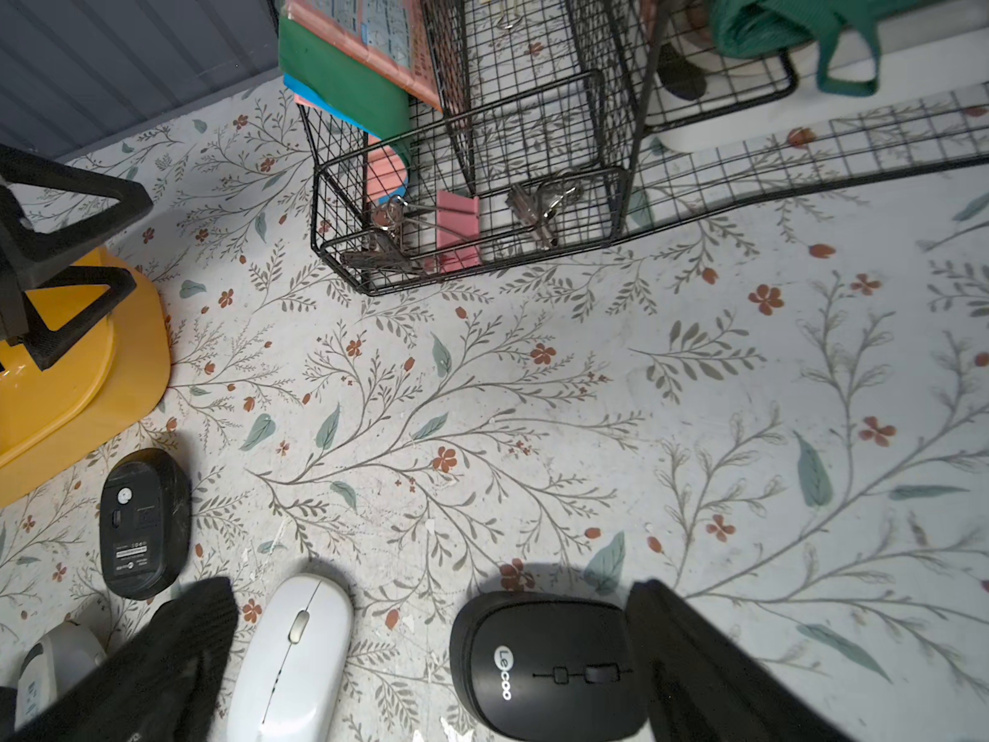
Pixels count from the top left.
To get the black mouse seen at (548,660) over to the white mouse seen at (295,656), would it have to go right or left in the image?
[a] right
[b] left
b
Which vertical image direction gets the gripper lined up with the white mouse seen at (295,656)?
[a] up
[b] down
b
